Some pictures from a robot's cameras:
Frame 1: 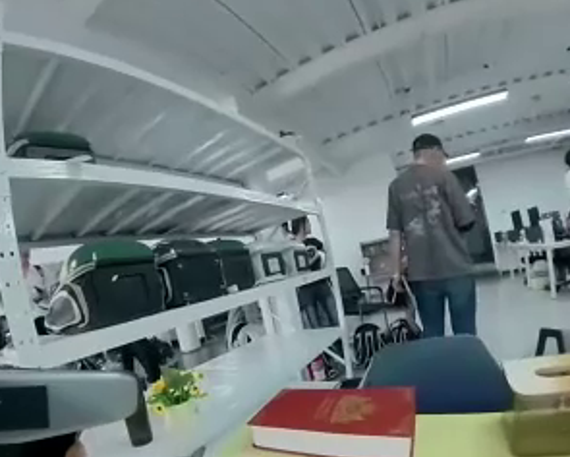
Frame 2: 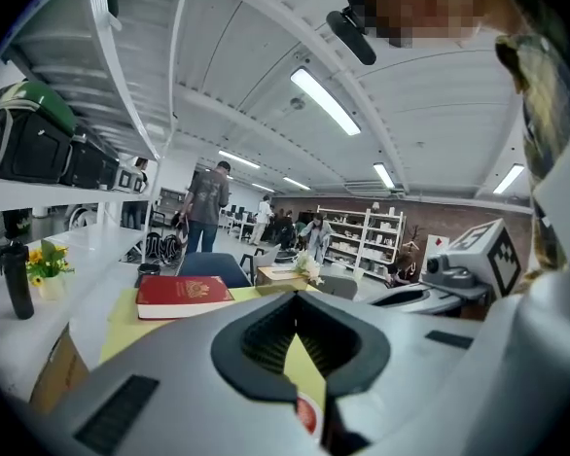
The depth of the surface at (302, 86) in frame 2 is 1.16 m.
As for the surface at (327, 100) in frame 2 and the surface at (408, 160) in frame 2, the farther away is the surface at (408, 160) in frame 2.
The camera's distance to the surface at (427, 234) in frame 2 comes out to 2.99 m.
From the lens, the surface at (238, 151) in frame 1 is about 1.90 m away.
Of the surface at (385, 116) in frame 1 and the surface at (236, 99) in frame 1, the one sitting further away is the surface at (385, 116) in frame 1.
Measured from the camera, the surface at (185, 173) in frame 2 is 4.50 m away.
